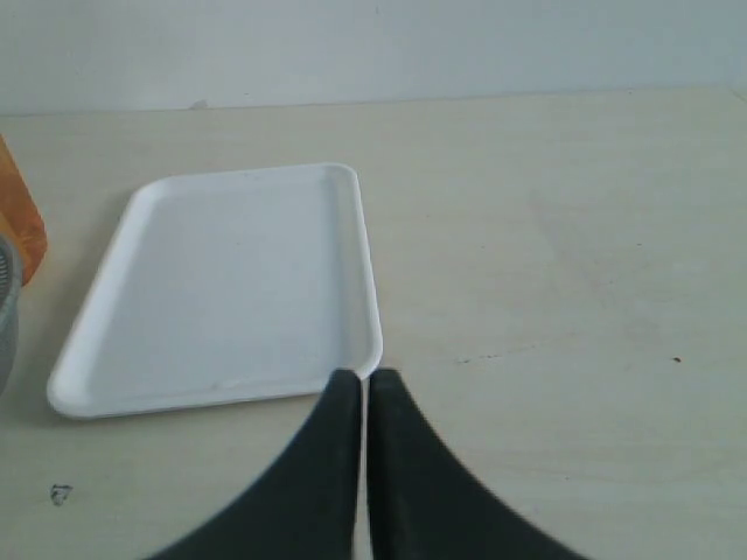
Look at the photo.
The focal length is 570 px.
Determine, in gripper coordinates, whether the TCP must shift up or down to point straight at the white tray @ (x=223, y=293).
Down.
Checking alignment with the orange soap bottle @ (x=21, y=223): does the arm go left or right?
Left.
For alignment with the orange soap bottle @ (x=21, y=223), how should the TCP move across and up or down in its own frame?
9.8 inches left, 2.1 inches down.
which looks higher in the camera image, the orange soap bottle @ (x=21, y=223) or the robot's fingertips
The orange soap bottle @ (x=21, y=223).
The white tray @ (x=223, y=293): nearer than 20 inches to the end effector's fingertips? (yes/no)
Yes.
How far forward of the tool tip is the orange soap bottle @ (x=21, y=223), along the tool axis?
11.9 inches.
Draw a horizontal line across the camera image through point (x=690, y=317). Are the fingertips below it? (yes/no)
Yes.
